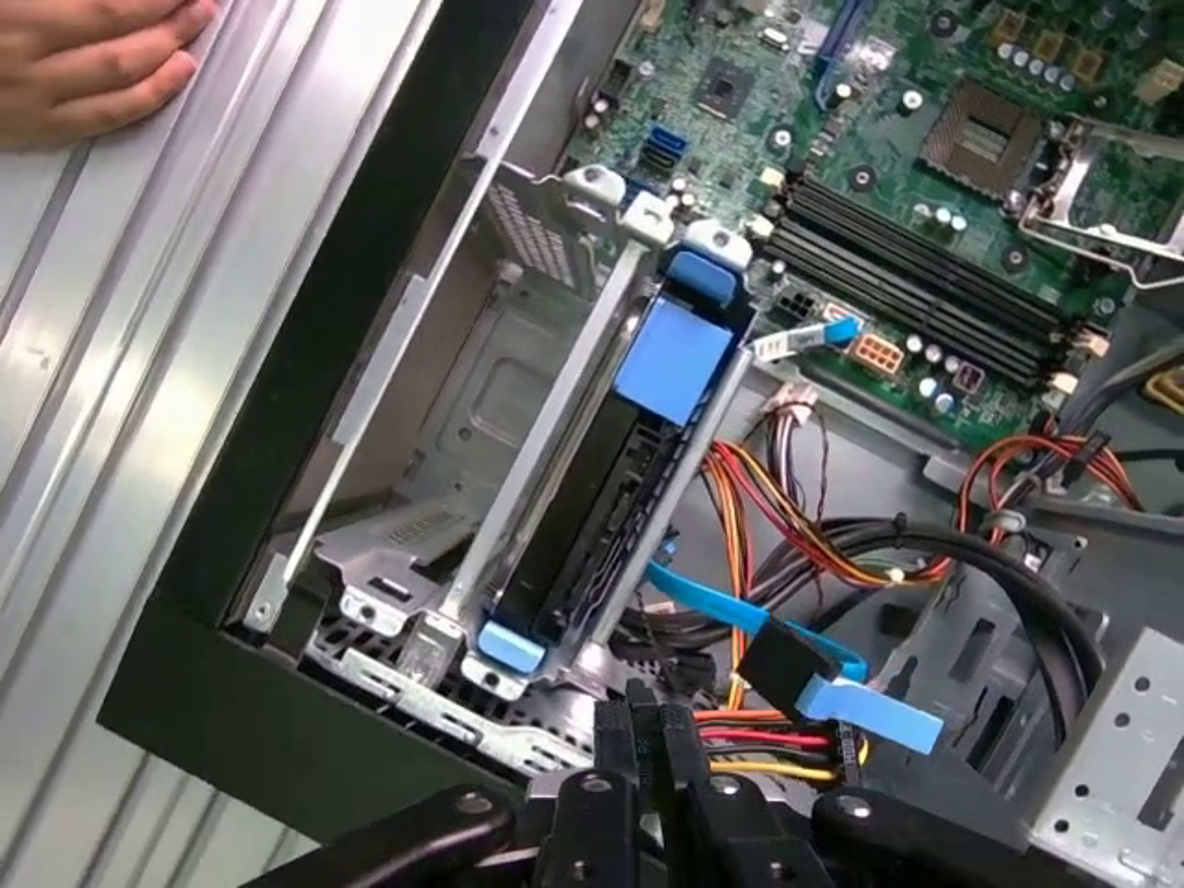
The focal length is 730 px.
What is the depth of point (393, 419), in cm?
28.2
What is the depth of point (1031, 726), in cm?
30.8
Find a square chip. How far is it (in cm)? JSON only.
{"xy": [985, 137], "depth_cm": 31.7}
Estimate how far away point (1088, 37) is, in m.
0.314
